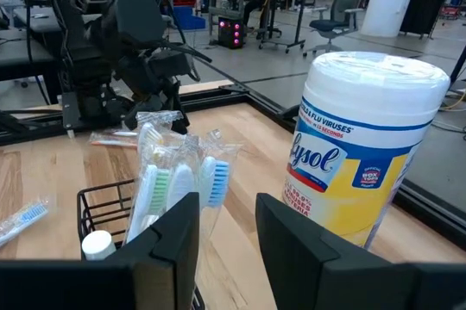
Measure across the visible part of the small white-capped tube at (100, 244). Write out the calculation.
Physical span ≈ 2.3 cm
Endpoints: (82, 251), (112, 240)
Span in pixels = √((112 − 82)² + (251 − 240)²) = 32 px
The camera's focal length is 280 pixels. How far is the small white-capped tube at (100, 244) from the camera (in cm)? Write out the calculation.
Depth = focal length × physical span ÷ span in pixels = 280 × 2.3 ÷ 32 = 20.1 cm
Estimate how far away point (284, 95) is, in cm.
309.0
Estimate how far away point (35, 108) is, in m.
0.67
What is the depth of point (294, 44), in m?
4.61
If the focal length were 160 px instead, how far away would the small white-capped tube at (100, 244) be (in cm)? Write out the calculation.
Depth = focal length × physical span ÷ span in pixels = 160 × 2.3 ÷ 32 = 11.5 cm
